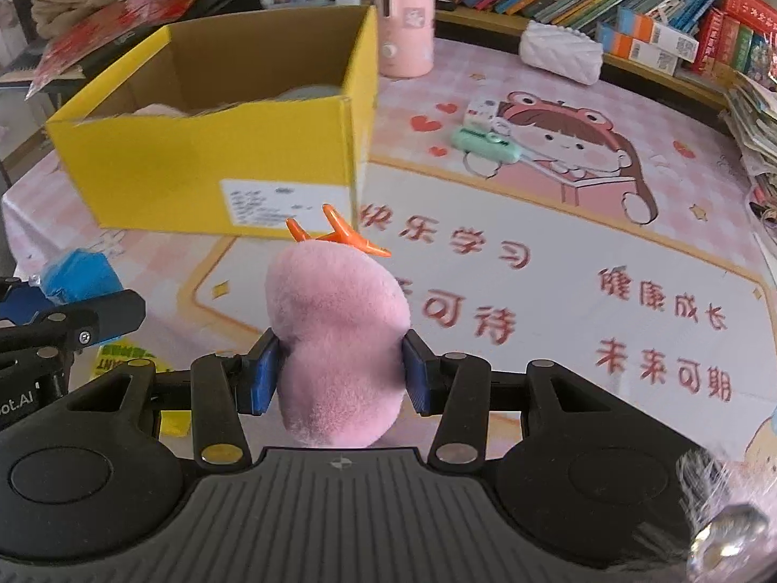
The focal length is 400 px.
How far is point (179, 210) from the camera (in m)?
0.290
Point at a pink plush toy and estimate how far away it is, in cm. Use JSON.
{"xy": [336, 321], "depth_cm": 12.0}
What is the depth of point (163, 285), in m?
0.277
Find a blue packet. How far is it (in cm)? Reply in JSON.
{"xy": [77, 281], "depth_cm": 14.3}
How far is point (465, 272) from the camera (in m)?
0.268
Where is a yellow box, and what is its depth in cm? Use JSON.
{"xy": [208, 155], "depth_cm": 24.8}
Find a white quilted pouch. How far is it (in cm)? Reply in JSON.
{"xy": [562, 51], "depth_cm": 44.2}
